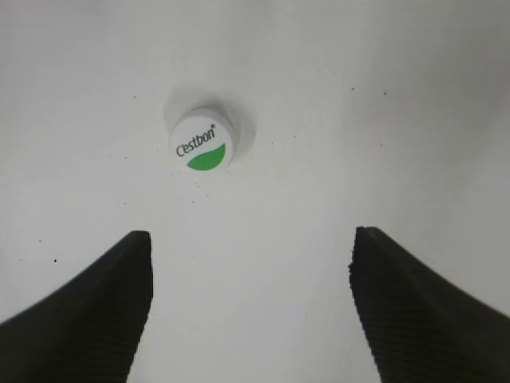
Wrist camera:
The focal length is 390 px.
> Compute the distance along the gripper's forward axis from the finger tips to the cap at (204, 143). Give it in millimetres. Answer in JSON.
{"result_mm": 66}
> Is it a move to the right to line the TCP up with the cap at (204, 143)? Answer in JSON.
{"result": false}
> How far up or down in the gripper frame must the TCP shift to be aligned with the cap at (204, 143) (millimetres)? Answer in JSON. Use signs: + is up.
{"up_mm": 15}
